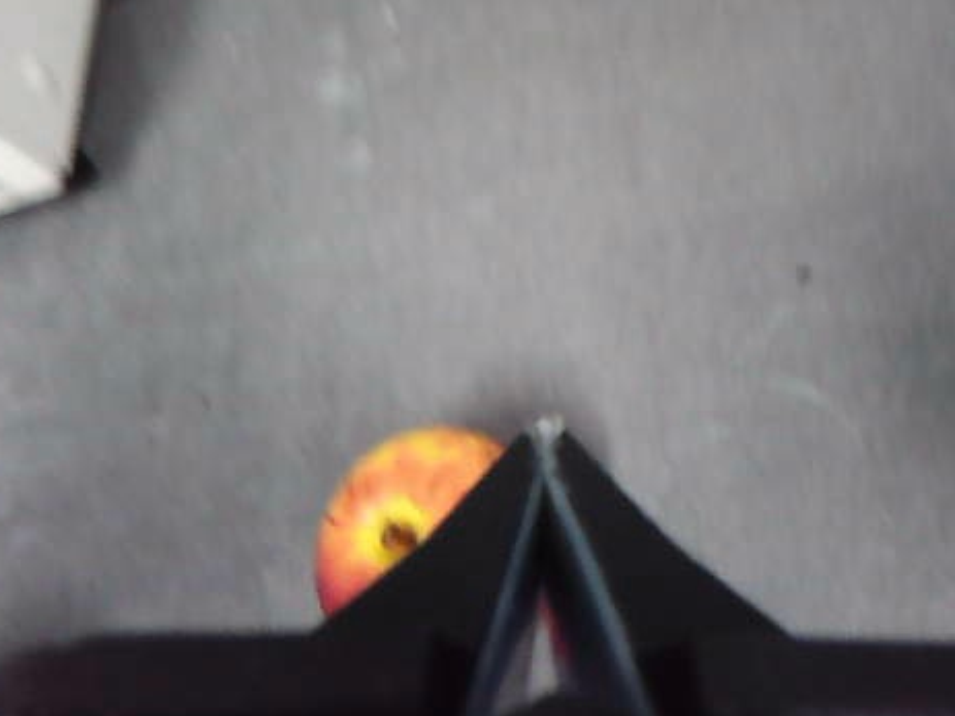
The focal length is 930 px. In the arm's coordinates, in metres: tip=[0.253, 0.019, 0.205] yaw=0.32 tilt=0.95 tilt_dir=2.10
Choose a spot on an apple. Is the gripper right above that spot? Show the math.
Apple: pixel (407, 516)
Where the gripper would land: (714, 666)
Gap right in the picture ≈ -0.079 m
Gap up in the picture ≈ 0.035 m
Picture right, in the arm's axes = (cos(yaw), sin(yaw)) = (cos(0.32), sin(0.32)) = (0.949, 0.315)
Picture up, in the arm's axes = (-sin(yaw), cos(yaw)) = (-0.315, 0.949)
Move = gap right × picture right + gap up × picture up = -0.079 × (0.949, 0.315) + 0.035 × (-0.315, 0.949) = (-0.086, 0.008) m
Target = tip + move = (0.253, 0.019) + (-0.086, 0.008) = (0.167, 0.027) m
Distance to move = √((-0.086)² + 0.008²) = 0.086 m
Lined up (within 0.02 m)? 0.086 ≥ 0.02, so no
